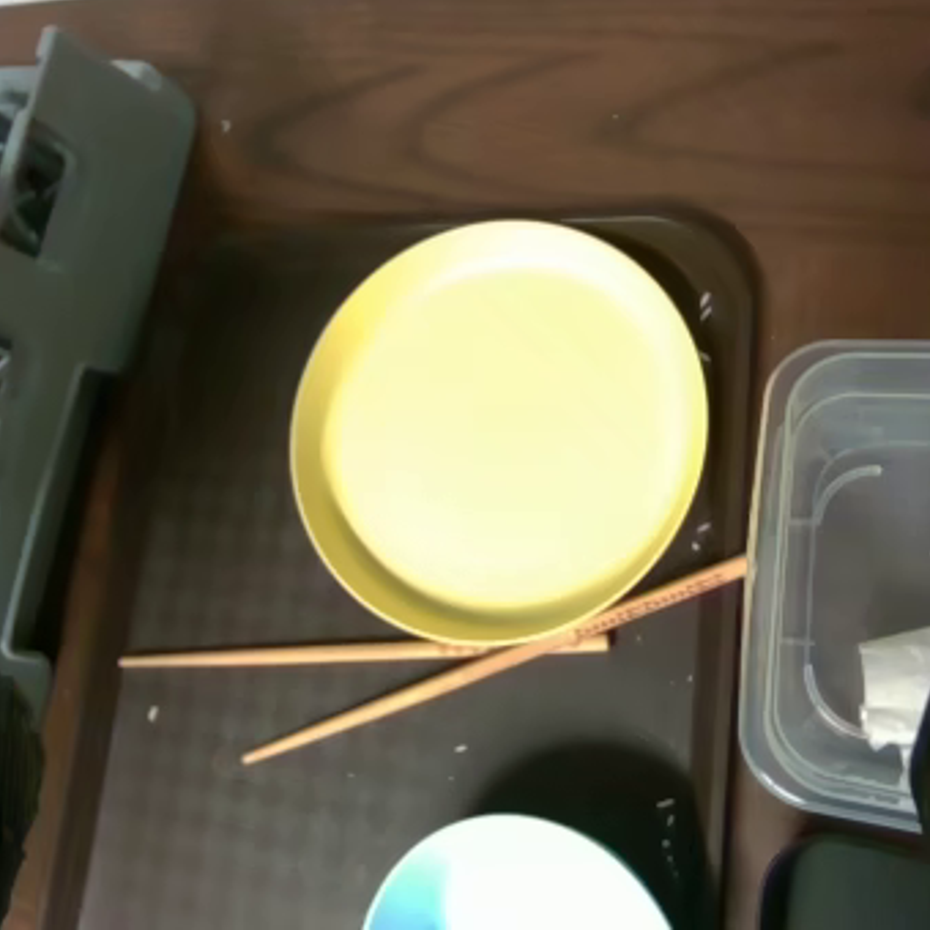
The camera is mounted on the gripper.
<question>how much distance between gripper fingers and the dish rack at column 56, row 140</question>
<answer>The dish rack at column 56, row 140 is 415 millimetres away.</answer>
